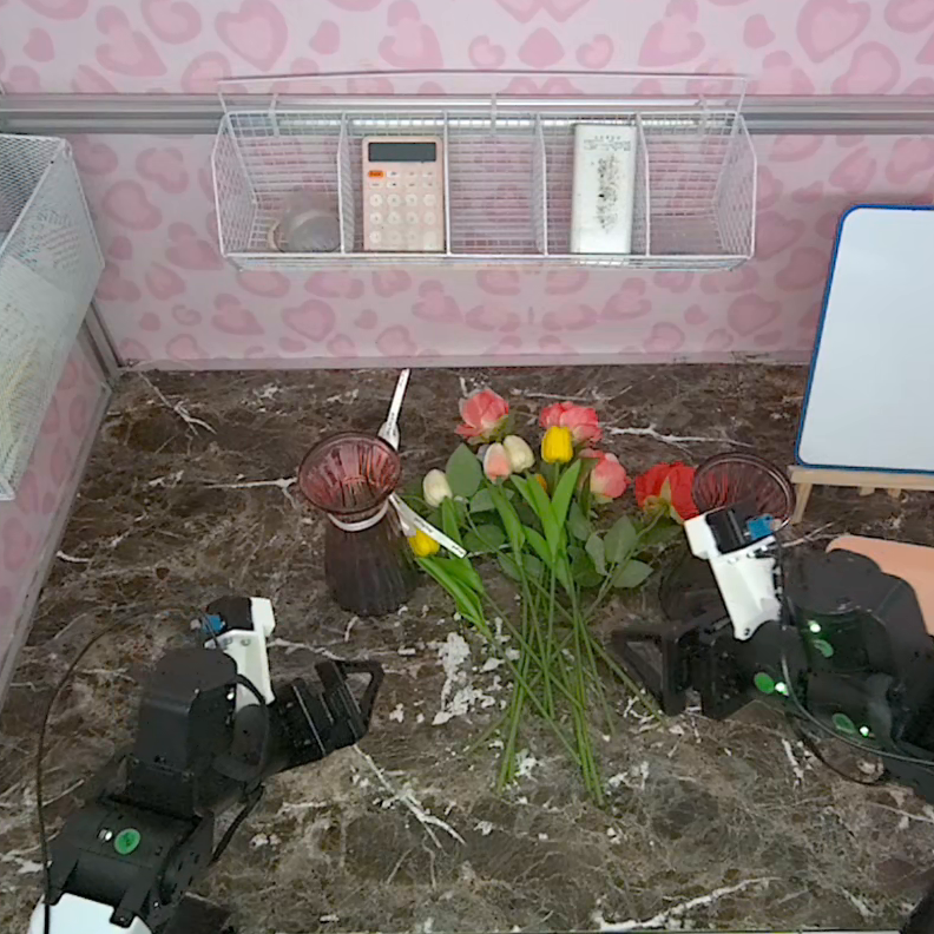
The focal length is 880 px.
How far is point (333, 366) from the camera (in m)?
1.249
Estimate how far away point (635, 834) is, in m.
0.835
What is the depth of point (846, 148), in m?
1.028
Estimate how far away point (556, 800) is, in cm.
85.8
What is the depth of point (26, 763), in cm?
88.4
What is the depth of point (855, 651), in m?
0.526
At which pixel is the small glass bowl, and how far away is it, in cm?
(315, 230), 96.9 cm
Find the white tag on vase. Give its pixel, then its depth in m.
(428, 531), 0.949 m
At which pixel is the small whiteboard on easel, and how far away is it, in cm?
(913, 381), 95.6 cm
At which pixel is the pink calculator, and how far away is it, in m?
(402, 176), 0.958 m
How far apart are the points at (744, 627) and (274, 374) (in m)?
0.808
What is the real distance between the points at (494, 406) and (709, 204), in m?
0.355
